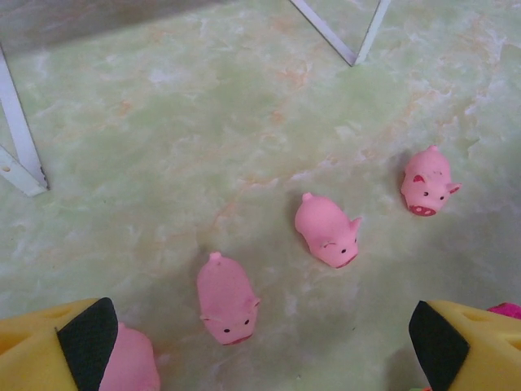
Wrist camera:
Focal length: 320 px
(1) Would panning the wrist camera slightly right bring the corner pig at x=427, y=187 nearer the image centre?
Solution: yes
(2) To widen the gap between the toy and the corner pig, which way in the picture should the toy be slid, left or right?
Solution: left
